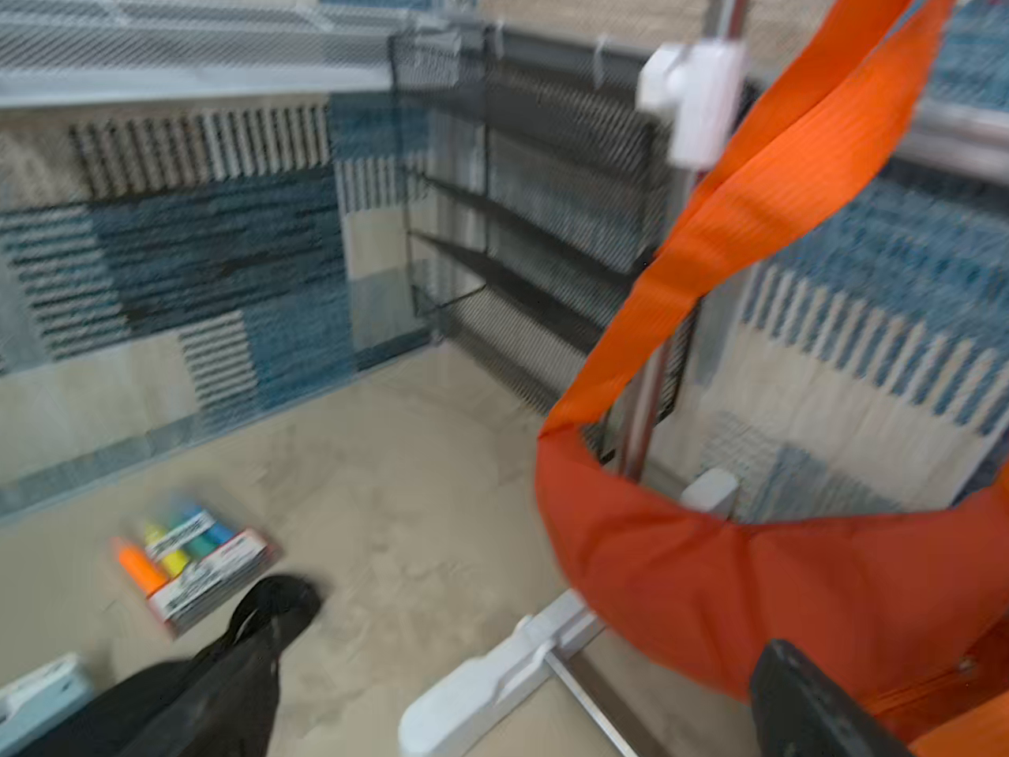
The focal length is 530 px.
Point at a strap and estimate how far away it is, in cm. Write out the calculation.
Pixel: (815, 140)
Endpoints: (732, 138), (833, 211)
Size in the image = sqrt((833 - 732)^2 + (211 - 138)^2) = 125 px
Real size ≈ 5.0 cm
Depth = focal length * real size / size in the image = 530 * 5.0 / 125 = 21.2 cm
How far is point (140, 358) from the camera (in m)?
0.586
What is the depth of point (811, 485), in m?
0.524
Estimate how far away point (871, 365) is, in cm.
45.2
